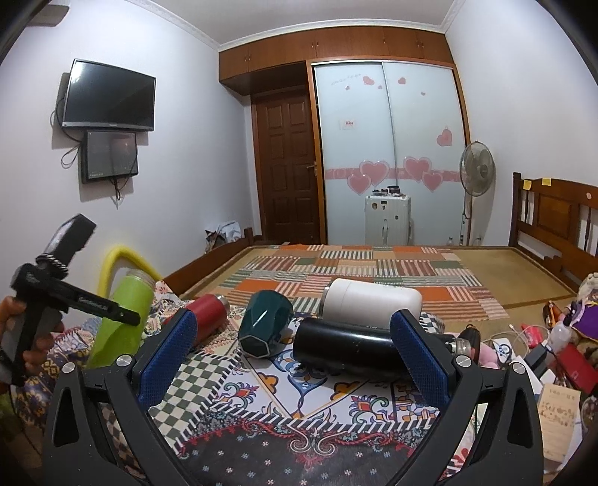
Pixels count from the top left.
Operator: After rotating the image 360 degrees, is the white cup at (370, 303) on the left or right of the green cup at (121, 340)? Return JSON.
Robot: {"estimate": "right"}
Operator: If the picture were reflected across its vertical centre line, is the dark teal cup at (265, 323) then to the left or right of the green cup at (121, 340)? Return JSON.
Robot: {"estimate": "left"}
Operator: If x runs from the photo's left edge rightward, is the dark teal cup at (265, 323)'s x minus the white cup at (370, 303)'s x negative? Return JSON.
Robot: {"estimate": "yes"}
